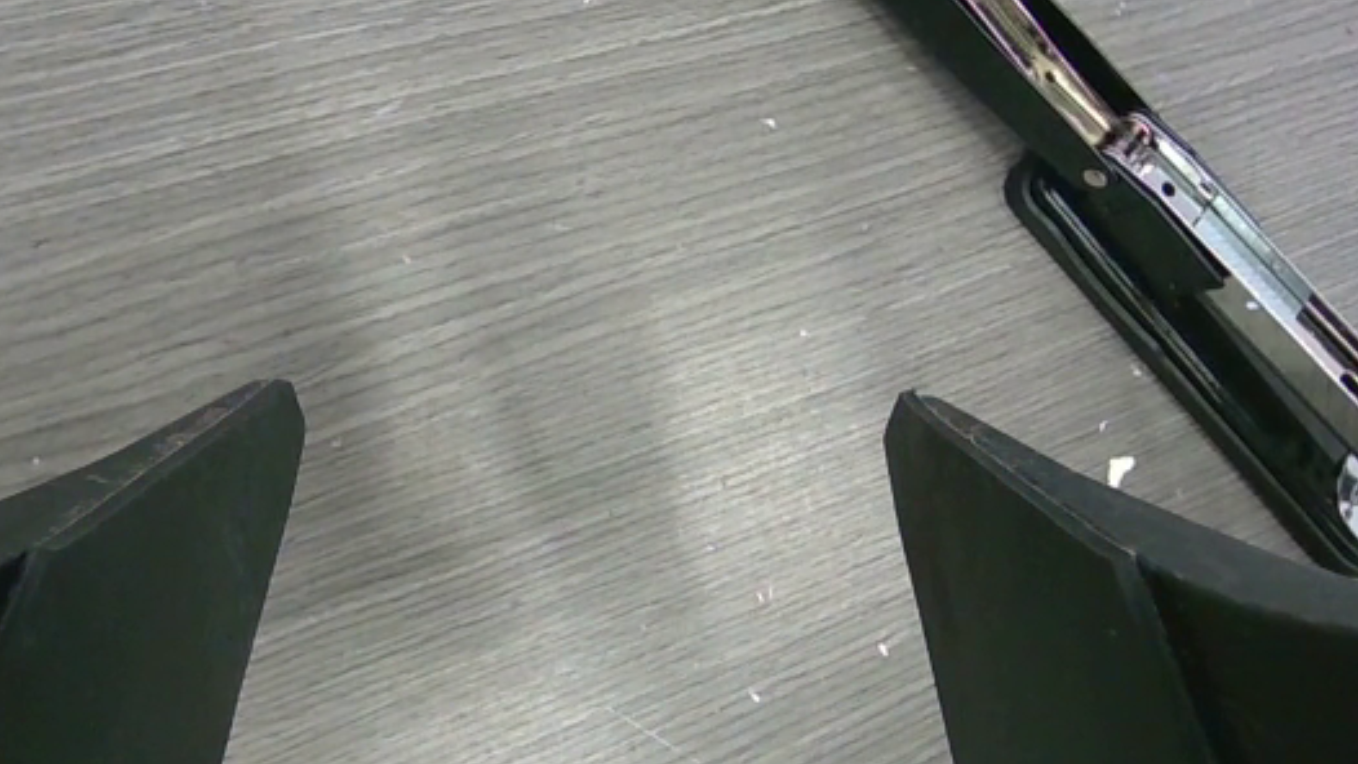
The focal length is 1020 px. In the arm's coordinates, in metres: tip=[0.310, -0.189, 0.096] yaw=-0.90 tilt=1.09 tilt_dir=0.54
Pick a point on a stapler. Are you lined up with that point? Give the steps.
Stapler: pixel (1116, 197)
Spot straight below the gripper: (500, 433)
Offset right in the picture ≈ 0.145 m
Offset up in the picture ≈ 0.059 m
Picture right, in the arm's axes = (cos(yaw), sin(yaw)) = (cos(-0.90), sin(-0.90)) = (0.622, -0.783)
Picture up, in the arm's axes = (-sin(yaw), cos(yaw)) = (0.783, 0.622)
Move = offset right × picture right + offset up × picture up = 0.145 × (0.622, -0.783) + 0.059 × (0.783, 0.622) = (0.136, -0.077) m
Goal = tip + move = (0.310, -0.189) + (0.136, -0.077) = (0.446, -0.266) m
Distance to move = √(0.136² + (-0.077)²) = 0.156 m
Lined up (within 0.02 m)? 0.156 ≥ 0.02, so no
